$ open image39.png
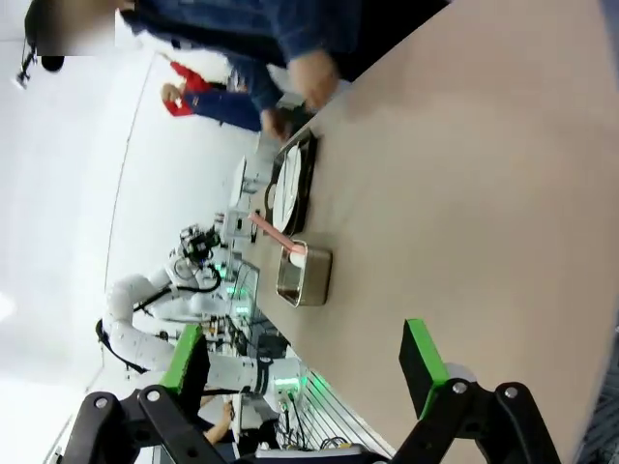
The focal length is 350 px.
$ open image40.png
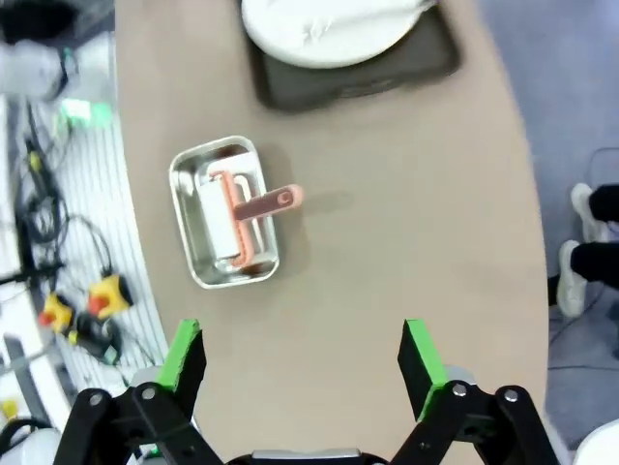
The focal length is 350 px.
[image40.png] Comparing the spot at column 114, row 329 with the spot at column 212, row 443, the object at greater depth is the spot at column 114, row 329.
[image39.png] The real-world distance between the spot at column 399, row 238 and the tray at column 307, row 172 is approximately 46.7 cm.
